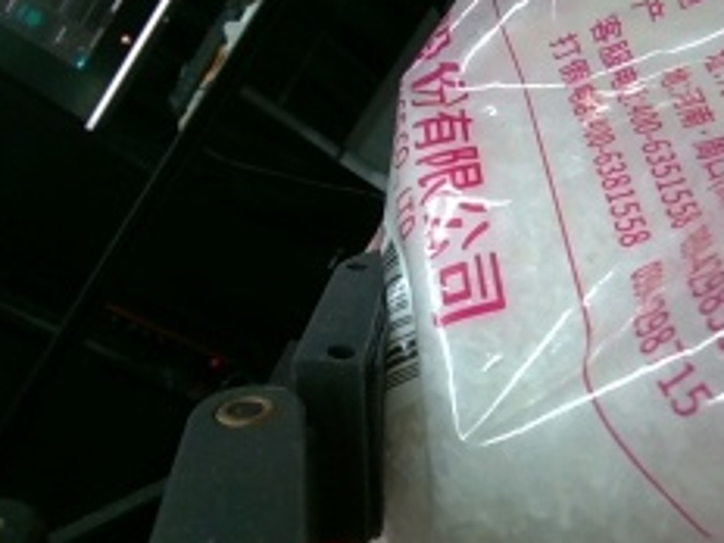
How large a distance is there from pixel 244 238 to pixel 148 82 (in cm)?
38.1

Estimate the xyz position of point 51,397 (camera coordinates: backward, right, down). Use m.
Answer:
(-1.404, -0.588, 0.246)

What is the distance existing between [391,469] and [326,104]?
1648 millimetres

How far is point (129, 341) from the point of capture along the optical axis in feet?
5.150

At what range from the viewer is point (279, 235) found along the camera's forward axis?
5.503 feet

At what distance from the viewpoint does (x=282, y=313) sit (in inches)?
66.37

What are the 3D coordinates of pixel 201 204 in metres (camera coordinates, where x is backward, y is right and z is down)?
(-1.611, -0.351, -0.149)

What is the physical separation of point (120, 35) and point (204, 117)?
0.428 meters

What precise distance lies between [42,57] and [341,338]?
5.112ft

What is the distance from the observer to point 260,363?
5.467 ft

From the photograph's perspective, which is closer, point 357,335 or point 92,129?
point 357,335

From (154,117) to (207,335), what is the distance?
1.593 feet

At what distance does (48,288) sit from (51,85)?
485mm

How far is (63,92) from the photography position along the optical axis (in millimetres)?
1490

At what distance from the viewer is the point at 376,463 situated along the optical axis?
9.2cm

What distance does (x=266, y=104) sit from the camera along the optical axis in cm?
155.8

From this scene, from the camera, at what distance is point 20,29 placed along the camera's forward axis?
1444mm

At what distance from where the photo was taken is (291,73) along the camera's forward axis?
1645 mm

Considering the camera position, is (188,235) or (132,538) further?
(188,235)

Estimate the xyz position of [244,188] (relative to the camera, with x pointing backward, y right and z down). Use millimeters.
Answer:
(-1637, -260, -188)
